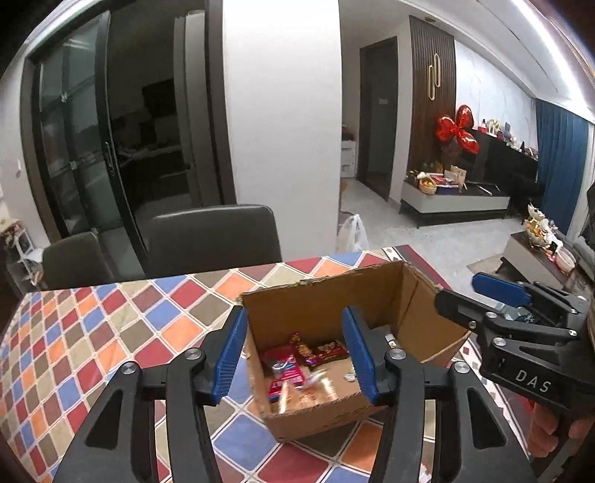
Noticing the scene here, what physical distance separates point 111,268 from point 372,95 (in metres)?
3.469

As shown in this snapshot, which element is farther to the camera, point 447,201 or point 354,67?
point 354,67

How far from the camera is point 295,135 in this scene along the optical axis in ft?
3.476

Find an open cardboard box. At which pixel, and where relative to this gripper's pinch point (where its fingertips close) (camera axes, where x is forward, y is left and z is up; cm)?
(320, 308), offset (16.4, -3.4, -4.0)

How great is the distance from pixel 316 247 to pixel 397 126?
5.723 feet

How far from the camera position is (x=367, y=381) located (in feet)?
0.241

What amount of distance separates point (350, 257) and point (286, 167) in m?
0.783

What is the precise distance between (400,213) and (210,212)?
2.281 meters

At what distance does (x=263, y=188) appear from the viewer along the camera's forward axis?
119.0cm

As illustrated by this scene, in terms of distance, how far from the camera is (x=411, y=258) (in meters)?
0.531

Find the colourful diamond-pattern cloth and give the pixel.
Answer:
(93, 327)

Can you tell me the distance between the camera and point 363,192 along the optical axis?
9.363 feet

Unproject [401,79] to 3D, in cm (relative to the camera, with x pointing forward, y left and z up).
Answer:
(167.4, -110.8, 179.6)

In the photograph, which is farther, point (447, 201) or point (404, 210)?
point (404, 210)

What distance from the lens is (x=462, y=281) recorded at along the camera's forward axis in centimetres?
142.6

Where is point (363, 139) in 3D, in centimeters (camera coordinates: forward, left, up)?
(289.7, -98.8, 163.0)

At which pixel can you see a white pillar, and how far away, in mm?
[283, 112], 975 mm

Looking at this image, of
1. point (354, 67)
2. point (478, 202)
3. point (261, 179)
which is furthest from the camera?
point (354, 67)

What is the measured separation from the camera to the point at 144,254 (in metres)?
1.351

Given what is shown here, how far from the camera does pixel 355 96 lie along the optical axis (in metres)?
2.664
